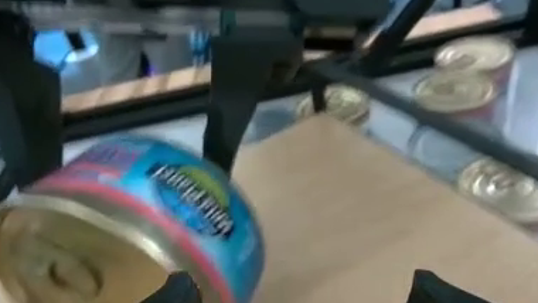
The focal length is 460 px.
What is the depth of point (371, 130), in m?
0.540
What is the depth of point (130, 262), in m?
0.118
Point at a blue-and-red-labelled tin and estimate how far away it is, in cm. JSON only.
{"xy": [138, 214], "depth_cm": 11.5}
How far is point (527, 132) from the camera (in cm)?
48.5
